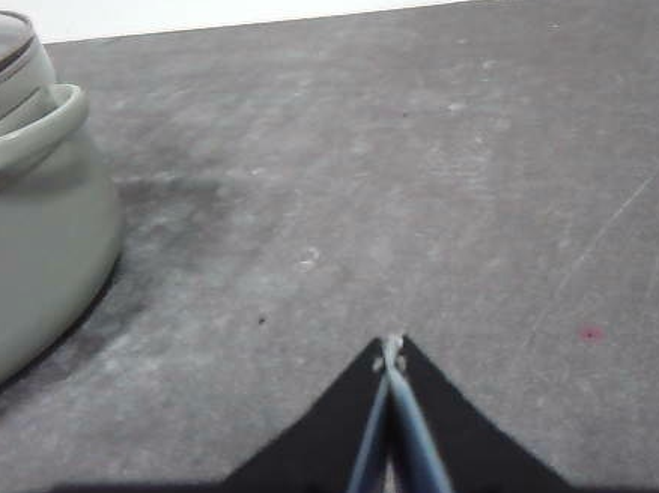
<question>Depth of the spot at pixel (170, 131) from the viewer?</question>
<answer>22.9 inches</answer>
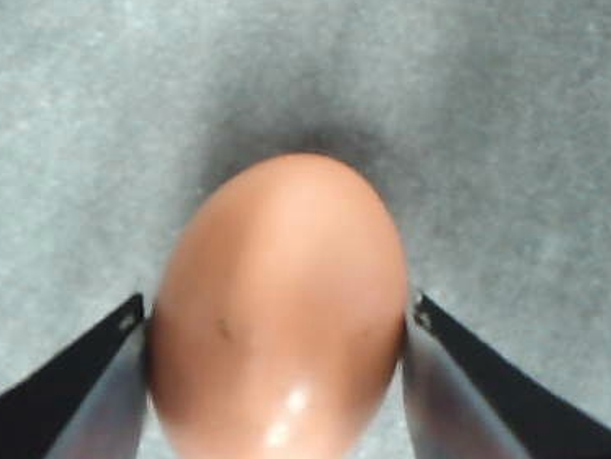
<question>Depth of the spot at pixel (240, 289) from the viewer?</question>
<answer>4.3 inches</answer>
